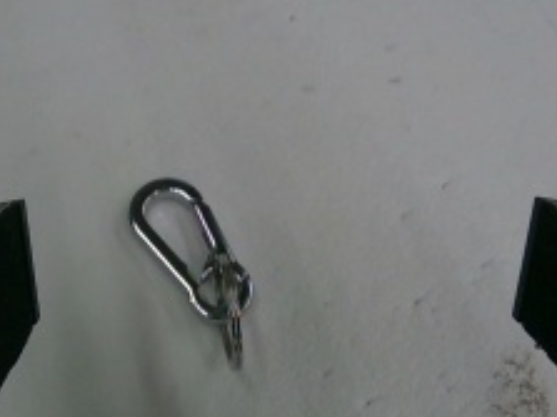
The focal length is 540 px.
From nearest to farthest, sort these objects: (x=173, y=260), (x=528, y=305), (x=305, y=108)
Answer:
(x=528, y=305) < (x=173, y=260) < (x=305, y=108)

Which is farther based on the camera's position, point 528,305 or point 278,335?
point 278,335

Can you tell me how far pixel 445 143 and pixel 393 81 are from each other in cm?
2.9

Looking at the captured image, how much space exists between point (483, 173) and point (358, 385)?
8.4cm

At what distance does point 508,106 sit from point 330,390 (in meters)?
0.122

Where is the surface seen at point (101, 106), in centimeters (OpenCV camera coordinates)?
(-5.9, -3.4, 17.4)

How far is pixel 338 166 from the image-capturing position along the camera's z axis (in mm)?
181

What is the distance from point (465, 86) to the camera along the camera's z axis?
0.204 meters

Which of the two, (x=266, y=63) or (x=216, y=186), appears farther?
(x=266, y=63)

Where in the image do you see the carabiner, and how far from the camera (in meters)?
[196, 260], 0.158 meters

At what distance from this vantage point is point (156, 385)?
0.471ft

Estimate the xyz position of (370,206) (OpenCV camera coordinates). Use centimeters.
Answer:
(2.9, -0.1, 17.7)

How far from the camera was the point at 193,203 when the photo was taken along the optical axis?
0.534ft

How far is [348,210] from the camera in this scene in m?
0.175

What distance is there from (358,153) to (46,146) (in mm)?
101

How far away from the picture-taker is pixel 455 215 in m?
0.182

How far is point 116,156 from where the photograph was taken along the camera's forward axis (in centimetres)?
16.8

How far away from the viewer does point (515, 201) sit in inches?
7.41
